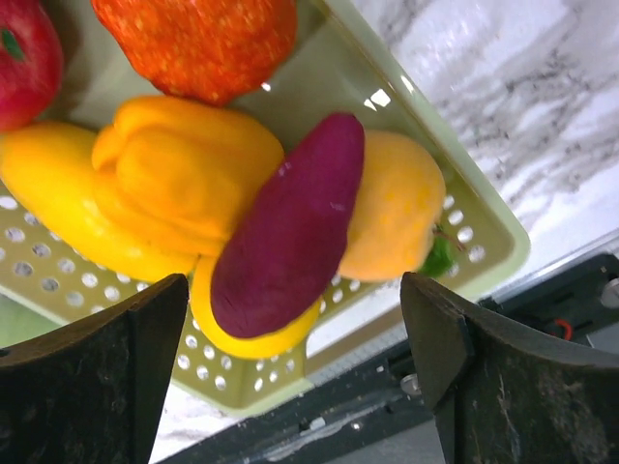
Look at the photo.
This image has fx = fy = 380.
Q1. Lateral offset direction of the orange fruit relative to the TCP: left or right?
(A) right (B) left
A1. B

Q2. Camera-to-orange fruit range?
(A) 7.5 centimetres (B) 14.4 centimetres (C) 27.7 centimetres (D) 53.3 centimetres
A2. B

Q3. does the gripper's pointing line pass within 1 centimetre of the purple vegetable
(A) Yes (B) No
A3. B

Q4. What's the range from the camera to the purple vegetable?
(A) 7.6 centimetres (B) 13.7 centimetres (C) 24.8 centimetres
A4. B

